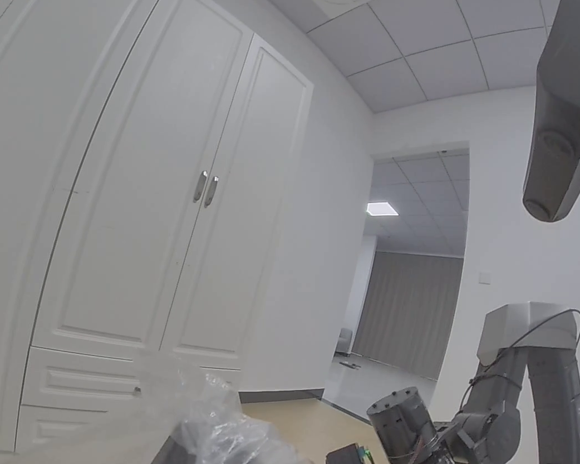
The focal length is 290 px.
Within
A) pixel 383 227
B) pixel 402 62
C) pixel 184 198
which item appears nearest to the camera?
pixel 184 198

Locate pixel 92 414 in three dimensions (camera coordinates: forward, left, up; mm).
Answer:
(611, 566, -547)

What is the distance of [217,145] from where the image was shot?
3.216ft

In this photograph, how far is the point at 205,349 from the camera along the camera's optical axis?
3.066ft

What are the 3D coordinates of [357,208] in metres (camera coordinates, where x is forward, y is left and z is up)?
(2.816, -0.635, 0.221)

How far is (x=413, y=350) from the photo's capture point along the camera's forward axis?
18.260 ft

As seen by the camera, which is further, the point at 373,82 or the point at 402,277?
the point at 402,277

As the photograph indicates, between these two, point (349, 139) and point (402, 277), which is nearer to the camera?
point (349, 139)

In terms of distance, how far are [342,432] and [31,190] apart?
7.328 ft

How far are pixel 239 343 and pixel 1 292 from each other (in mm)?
837

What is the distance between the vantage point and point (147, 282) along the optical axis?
781mm

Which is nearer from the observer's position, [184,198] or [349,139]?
[184,198]

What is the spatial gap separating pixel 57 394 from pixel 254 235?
0.867m

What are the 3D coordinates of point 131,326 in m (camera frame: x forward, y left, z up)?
(0.735, 0.462, -0.280)

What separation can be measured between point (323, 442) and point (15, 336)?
173.9cm

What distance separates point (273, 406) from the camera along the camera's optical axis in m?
1.907

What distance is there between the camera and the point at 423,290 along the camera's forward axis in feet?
19.889

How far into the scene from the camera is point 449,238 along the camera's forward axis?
5.804 metres

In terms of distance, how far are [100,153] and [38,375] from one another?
65.7 cm

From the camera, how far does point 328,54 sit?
252.7cm

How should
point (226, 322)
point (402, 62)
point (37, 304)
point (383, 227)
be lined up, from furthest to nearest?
1. point (383, 227)
2. point (402, 62)
3. point (226, 322)
4. point (37, 304)

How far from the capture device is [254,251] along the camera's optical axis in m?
1.107

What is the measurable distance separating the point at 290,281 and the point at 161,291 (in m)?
1.359
